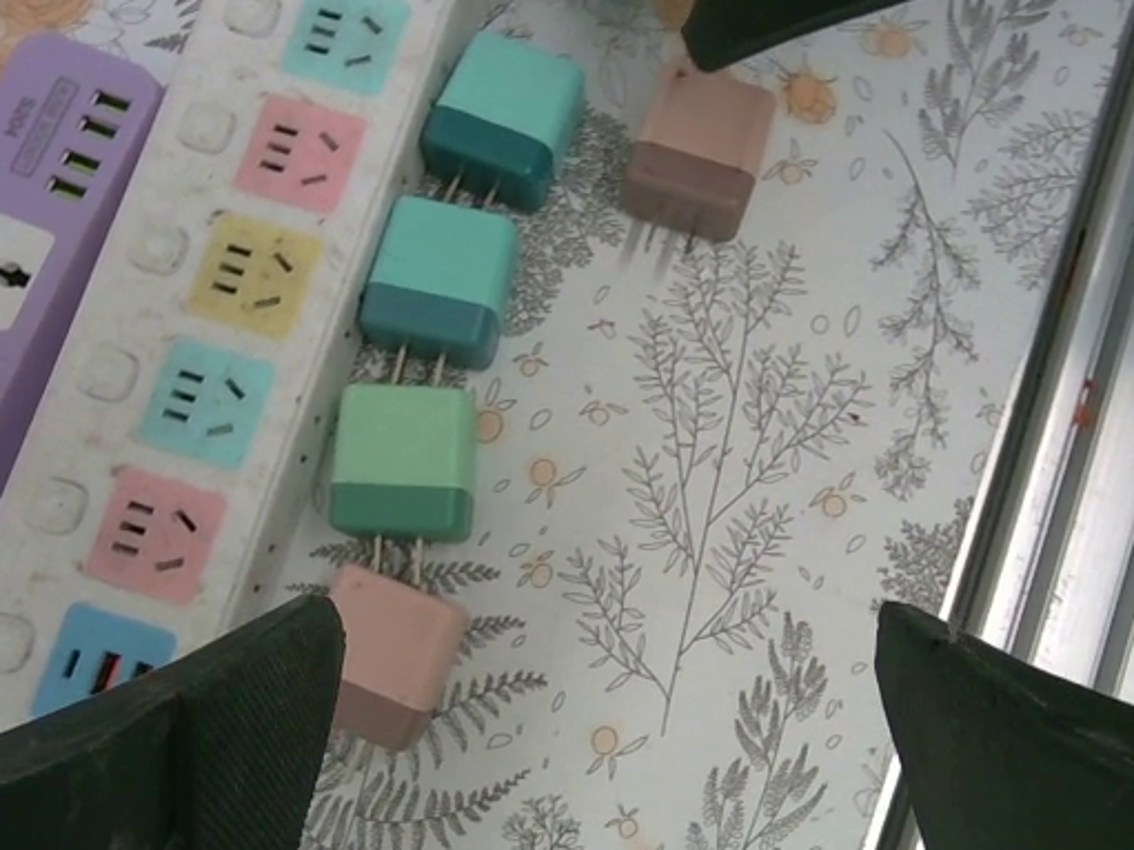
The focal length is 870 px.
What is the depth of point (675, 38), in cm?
31.1
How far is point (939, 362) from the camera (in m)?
0.30
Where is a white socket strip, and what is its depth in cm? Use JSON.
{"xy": [25, 582], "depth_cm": 25.1}
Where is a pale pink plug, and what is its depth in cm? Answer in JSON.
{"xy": [400, 629], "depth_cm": 25.5}
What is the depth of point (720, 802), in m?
0.28
